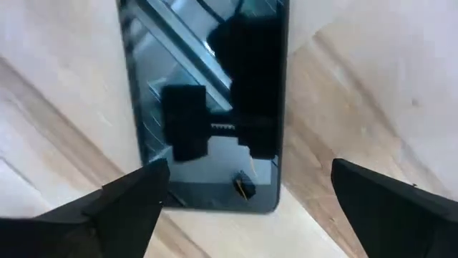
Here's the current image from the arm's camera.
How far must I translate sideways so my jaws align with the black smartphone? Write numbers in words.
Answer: Left by twenty-three millimetres.
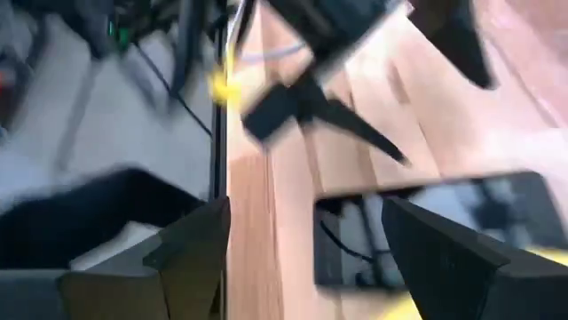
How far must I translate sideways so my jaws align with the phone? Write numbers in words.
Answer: Right by one hundred thirty-five millimetres.
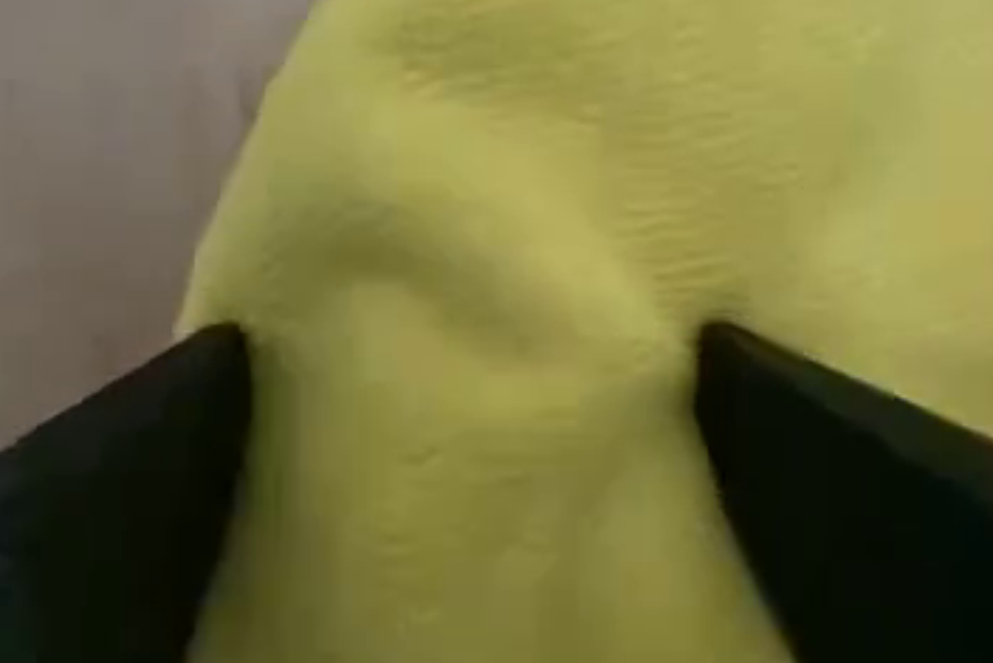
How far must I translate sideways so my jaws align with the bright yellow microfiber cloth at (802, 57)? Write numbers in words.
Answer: Right by thirty-five millimetres.
